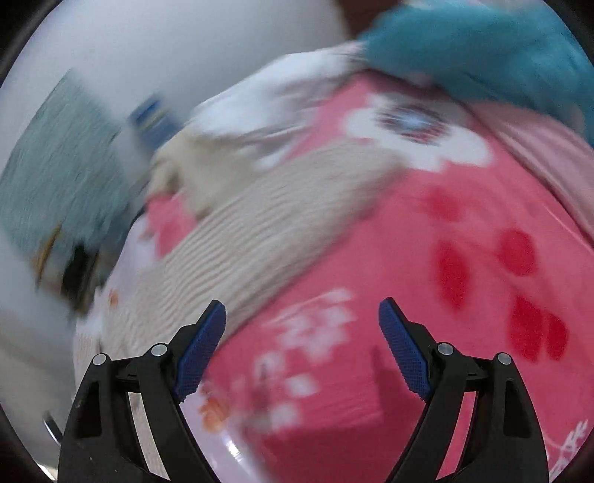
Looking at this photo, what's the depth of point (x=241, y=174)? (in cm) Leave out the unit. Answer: 26.2
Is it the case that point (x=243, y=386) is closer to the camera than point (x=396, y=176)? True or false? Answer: true
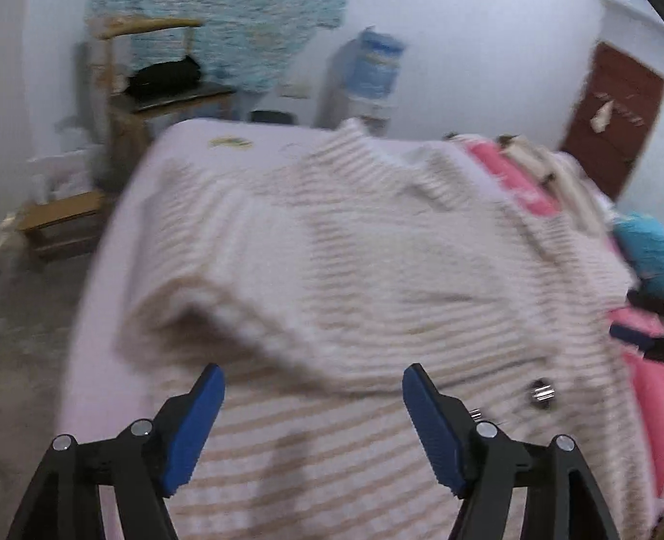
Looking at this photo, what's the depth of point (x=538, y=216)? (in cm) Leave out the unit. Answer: 40.5
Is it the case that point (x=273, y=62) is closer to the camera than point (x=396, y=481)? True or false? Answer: false
